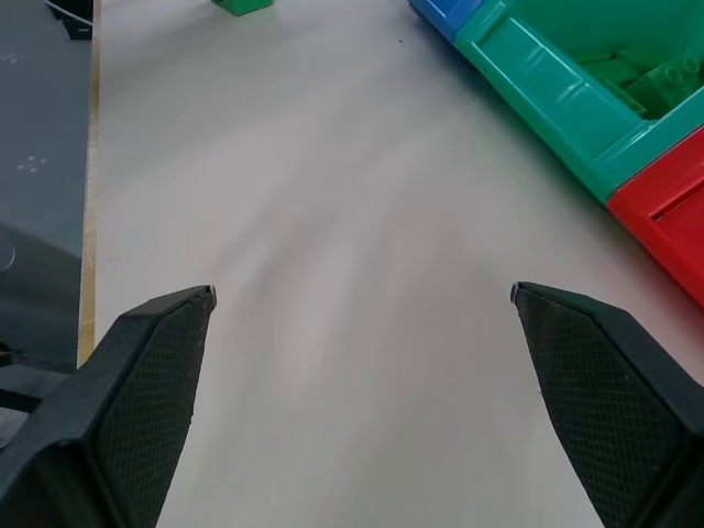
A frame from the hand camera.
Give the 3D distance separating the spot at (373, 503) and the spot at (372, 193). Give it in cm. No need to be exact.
12 cm
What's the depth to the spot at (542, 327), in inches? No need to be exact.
4 in
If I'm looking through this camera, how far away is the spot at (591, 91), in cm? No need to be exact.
17 cm
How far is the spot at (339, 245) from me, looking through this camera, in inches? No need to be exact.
7 in
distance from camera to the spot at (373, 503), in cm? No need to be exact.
12 cm
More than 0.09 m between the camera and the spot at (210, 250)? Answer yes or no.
Yes
